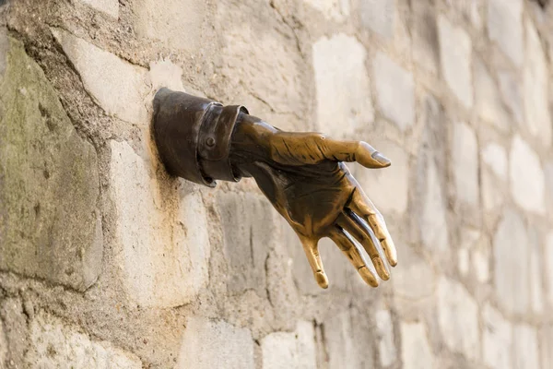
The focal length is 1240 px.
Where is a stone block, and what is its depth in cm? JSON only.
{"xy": [156, 235], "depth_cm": 145.3}
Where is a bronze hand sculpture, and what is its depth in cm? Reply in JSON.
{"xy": [279, 175], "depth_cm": 143.2}
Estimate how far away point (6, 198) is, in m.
1.276
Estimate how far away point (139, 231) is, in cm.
142.4
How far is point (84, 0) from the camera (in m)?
1.369
